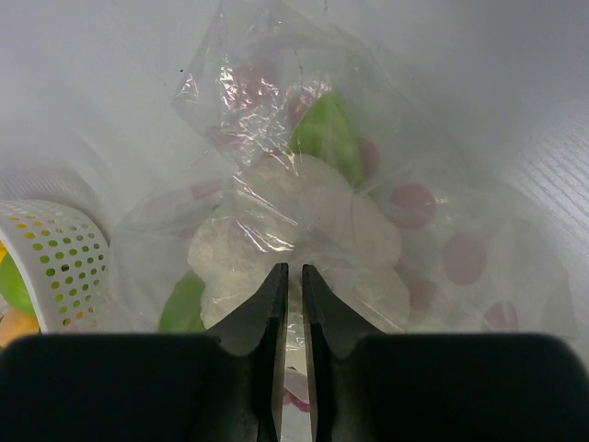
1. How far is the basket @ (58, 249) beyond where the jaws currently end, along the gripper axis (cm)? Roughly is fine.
10 centimeters
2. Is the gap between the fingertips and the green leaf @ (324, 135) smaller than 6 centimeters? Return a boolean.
false
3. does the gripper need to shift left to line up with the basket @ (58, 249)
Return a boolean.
true
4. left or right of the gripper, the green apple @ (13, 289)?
left
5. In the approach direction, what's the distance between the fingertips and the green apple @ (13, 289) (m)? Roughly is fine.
0.07 meters
